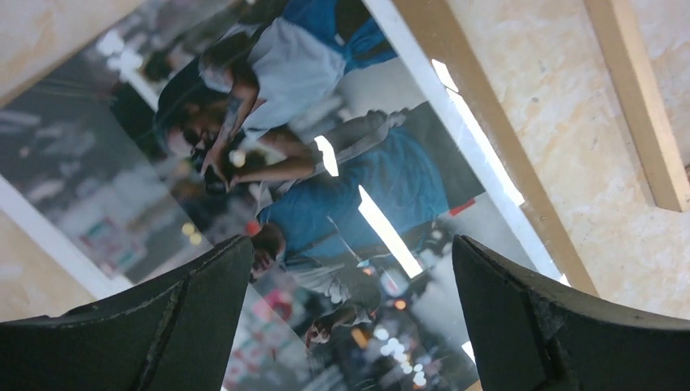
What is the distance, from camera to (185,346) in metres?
0.09

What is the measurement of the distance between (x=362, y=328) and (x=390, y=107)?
180 millimetres

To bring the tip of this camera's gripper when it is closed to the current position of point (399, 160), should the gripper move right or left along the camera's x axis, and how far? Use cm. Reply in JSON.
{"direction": "right", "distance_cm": 3.7}

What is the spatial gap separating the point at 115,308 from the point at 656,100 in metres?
0.38

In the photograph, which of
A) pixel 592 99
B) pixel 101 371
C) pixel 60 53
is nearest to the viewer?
pixel 101 371

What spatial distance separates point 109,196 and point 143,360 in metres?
0.22

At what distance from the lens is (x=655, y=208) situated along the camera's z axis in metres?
0.32

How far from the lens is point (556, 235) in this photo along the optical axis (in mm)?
304

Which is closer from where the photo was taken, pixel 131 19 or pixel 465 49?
pixel 131 19

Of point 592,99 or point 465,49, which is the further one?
point 592,99

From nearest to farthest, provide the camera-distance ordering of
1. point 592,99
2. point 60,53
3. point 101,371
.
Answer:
point 101,371
point 60,53
point 592,99

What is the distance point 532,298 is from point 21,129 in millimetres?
306

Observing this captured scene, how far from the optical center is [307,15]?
242 mm

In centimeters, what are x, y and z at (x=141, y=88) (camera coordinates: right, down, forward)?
(-14.1, -7.2, 23.4)

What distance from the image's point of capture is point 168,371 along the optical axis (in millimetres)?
82

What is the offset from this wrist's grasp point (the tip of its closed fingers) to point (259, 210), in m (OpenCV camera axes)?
(-0.068, -0.008, 0.112)

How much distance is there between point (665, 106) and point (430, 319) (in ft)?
0.90

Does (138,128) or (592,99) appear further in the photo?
(592,99)

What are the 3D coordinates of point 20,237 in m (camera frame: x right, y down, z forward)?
(-0.231, 0.029, 0.243)

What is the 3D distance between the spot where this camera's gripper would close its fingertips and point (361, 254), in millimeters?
134

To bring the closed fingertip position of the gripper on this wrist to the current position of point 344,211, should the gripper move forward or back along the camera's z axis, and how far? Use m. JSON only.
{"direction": "forward", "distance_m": 0.123}

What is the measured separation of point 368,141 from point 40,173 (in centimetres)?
22.7

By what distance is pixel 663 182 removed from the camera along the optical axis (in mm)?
308

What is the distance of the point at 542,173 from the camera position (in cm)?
29.3

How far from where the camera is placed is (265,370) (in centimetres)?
28.6

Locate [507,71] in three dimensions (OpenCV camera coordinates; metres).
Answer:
(0.122, -0.097, 0.273)

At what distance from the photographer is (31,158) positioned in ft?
0.77
